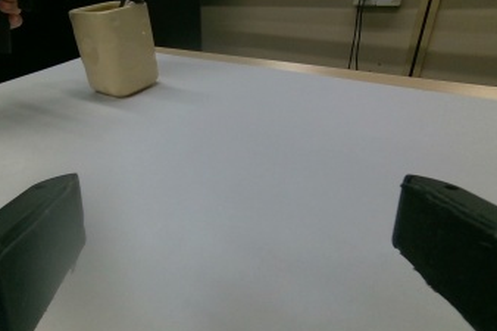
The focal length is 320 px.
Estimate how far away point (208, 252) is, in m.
0.20
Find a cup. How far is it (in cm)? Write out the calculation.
Pixel: (112, 30)
Edge pixels: (81, 56), (152, 41)
Span in pixels = sqrt((152 - 81)**2 + (56 - 41)**2) = 73 px
Real span ~ 9.5 cm
Depth = focal length * real span / span in pixels = 320 * 9.5 / 73 = 41.6 cm
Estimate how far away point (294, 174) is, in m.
0.25
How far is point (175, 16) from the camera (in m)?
1.35
